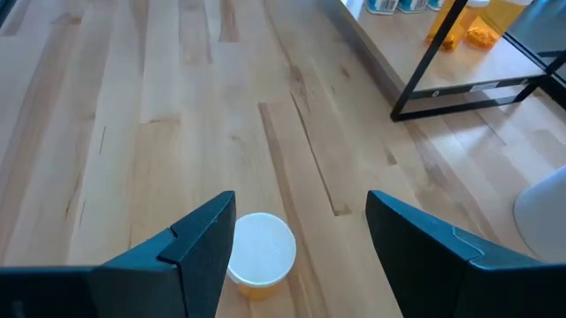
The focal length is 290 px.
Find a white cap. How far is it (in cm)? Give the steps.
Position in the image: (257, 252)
Edges: (257, 287), (270, 214)
Apparent size = √((270 - 257)² + (287 - 214)²) = 74 px
Actual size ≈ 4.4 cm
Distance = focal length · actual size / apparent size = 290 · 4.4 / 74 = 17.2 cm
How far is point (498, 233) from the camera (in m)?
0.262
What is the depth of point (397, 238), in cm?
8.5
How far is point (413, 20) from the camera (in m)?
0.390
